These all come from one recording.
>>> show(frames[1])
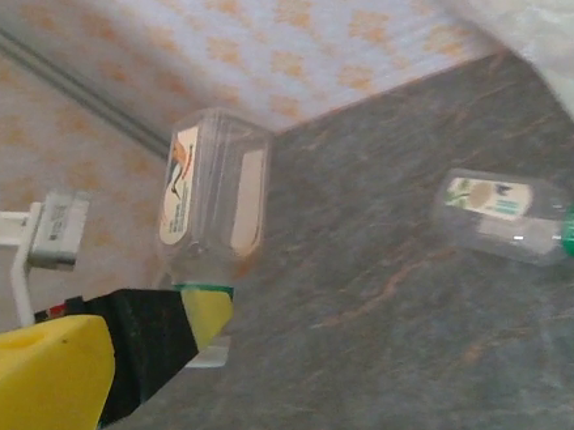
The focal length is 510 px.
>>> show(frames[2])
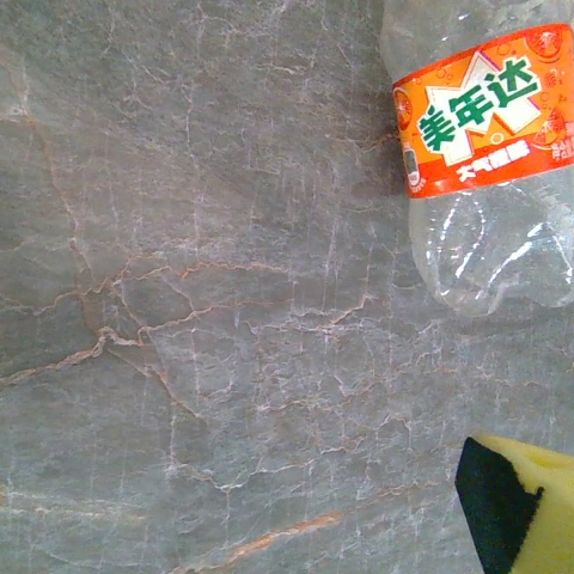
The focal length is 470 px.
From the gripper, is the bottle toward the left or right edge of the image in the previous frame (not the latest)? Right.
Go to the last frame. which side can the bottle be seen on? Right.
